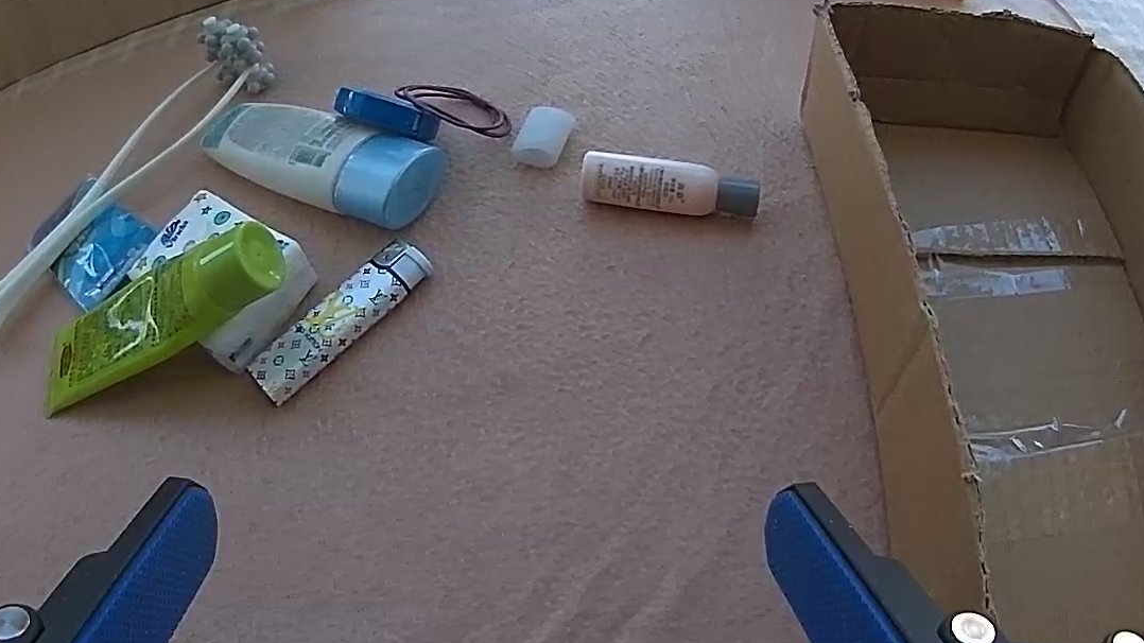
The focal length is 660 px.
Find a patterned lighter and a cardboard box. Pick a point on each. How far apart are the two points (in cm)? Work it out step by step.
Patterned lighter: pixel (343, 335), depth ≈ 24.4 cm
Cardboard box: pixel (847, 113), depth ≈ 19.9 cm
Difference across the image ≈ 19.8 cm
Depth difference = 24.4 - 19.9 = 4.5 cm
Straight-line distance = sqrt(difference across the image^2 + depth difference^2) = sqrt(19.8^2 + 4.5^2) = 20.3 cm
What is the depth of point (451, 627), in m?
0.18
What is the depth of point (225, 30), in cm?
34.4
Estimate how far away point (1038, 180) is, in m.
0.23
